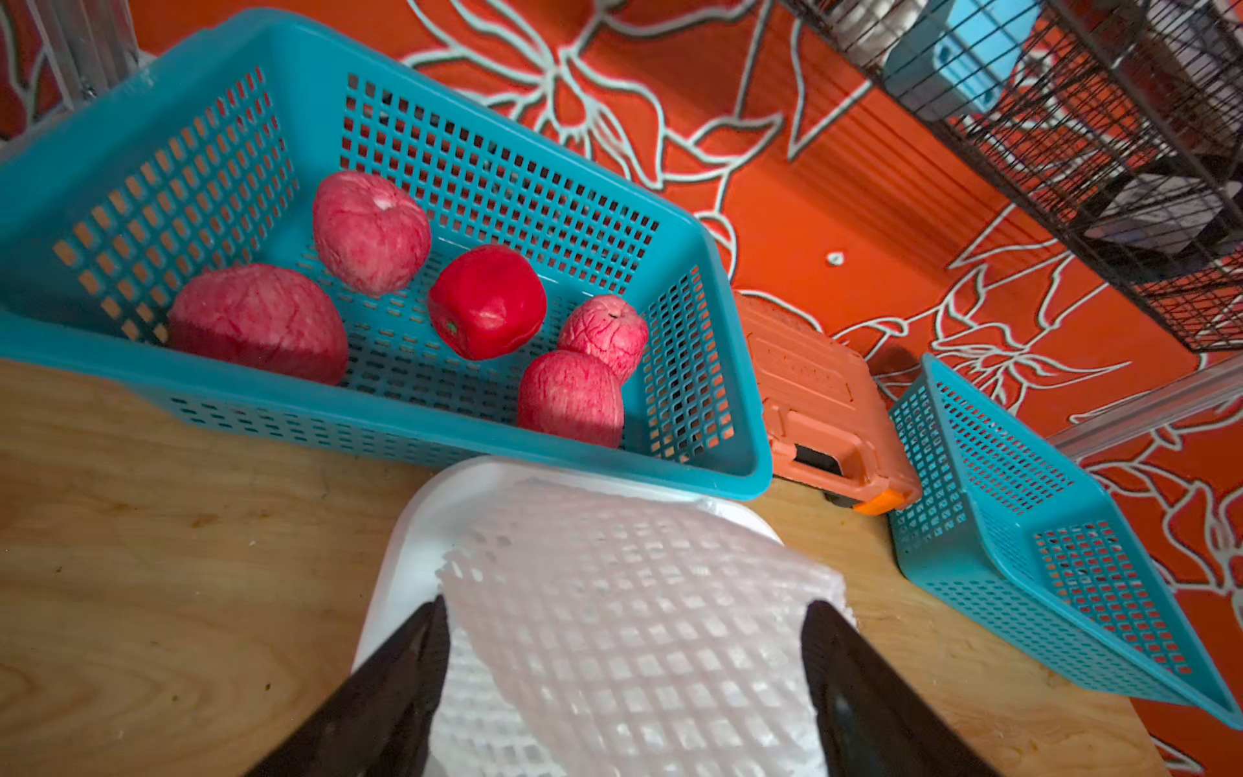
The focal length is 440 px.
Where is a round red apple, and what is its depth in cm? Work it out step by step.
Position in the image: (369, 225)
Opposite edges: (335, 276), (397, 188)
Size in pixels = sqrt((397 - 335)**2 + (276 - 188)**2) = 108 px
True size ~ 6.8 cm
Distance = focal length * true size / size in pixels = 440 * 6.8 / 108 = 27.7 cm
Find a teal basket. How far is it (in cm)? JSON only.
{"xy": [166, 187], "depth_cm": 20.4}
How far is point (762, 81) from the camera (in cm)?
34.4
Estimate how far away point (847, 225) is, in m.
0.437
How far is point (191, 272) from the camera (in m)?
0.226
